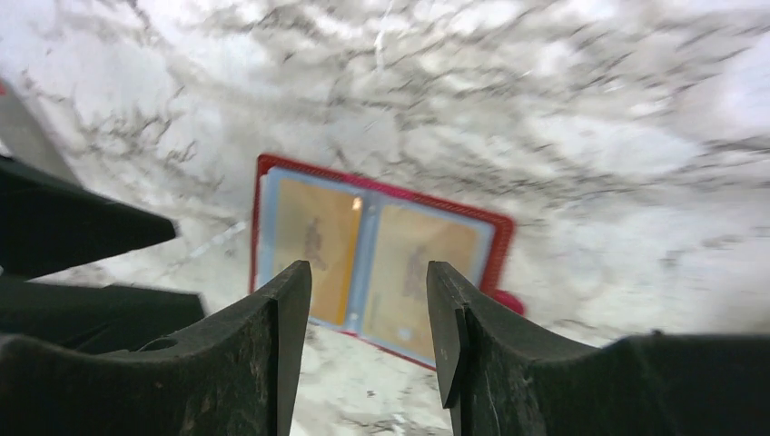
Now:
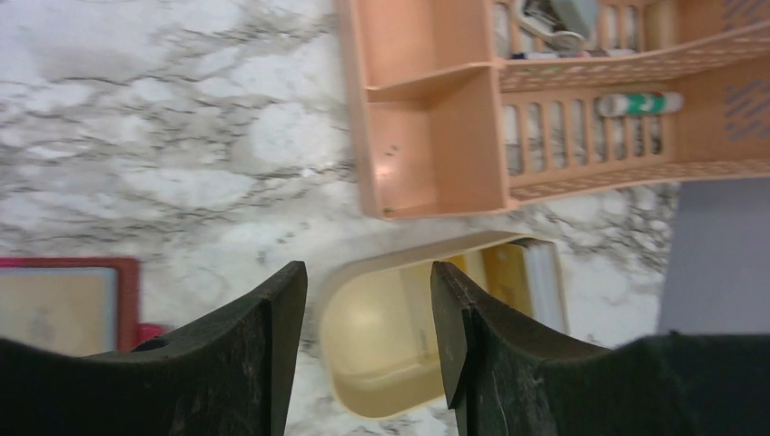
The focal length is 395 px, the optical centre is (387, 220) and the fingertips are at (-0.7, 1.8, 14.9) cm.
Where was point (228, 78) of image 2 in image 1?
out of view
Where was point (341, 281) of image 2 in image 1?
out of view
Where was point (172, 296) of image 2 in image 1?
[540, 272]
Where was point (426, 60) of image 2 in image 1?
out of view
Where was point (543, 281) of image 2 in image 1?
out of view
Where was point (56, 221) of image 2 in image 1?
[448, 159]
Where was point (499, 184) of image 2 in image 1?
out of view
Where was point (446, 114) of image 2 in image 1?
out of view
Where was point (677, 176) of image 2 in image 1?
out of view
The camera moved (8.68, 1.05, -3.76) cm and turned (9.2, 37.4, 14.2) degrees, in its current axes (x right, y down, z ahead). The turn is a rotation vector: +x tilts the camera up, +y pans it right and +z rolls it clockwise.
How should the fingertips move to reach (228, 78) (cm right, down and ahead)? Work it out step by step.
Match in image 1: out of view, so can't triangulate
Depth by eye ≈ 25.3 cm
Right of the camera ≈ -10.3 cm
Down from the camera ≈ -9.2 cm
Offset = (right, down, depth) - fingertips = (-10.3, -9.2, 25.3) - (-0.7, 1.8, 14.9) = (-9.6, -11.0, 10.4) cm
If I closed now, would that point be between the fingertips? no
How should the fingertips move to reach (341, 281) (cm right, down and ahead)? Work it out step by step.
Match in image 1: out of view, so can't triangulate
Depth by eye ≈ 27.9 cm
Right of the camera = (x - centre x) × depth / focal length = (341 - 387) × 27.9 / 395 = -3.2 cm
Down from the camera = (y - centre y) × depth / focal length = (281 - 220) × 27.9 / 395 = 4.3 cm
Offset = (right, down, depth) - fingertips = (-3.2, 4.3, 27.9) - (-0.7, 1.8, 14.9) = (-2.5, 2.5, 13.0) cm
If I closed now, would that point be between the fingertips? no
